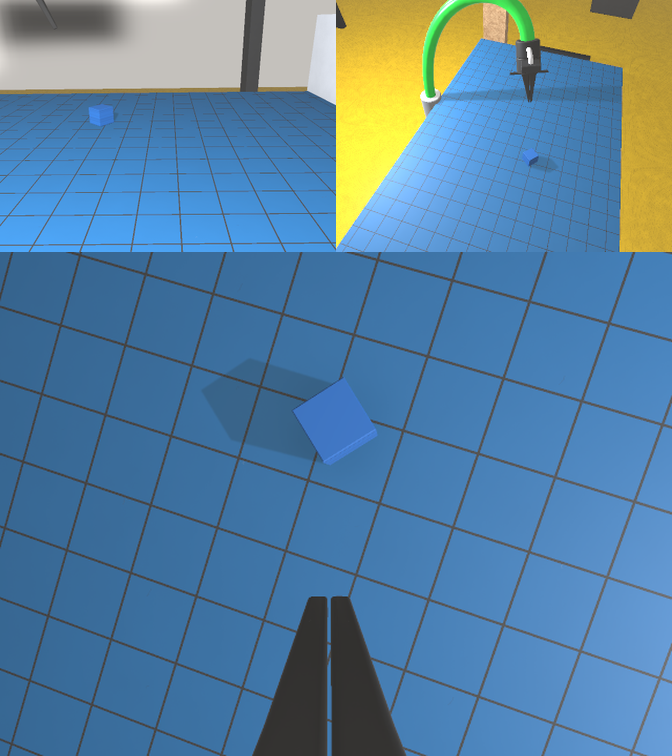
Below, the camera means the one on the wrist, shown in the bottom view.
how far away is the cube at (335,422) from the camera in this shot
34.0 centimetres.
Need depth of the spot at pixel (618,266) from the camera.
35.7 centimetres.
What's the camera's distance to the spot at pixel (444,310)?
37.0 centimetres.
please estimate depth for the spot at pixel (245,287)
38.5 centimetres.
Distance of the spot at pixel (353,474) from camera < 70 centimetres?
Yep.
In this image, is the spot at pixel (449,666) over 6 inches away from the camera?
Yep.
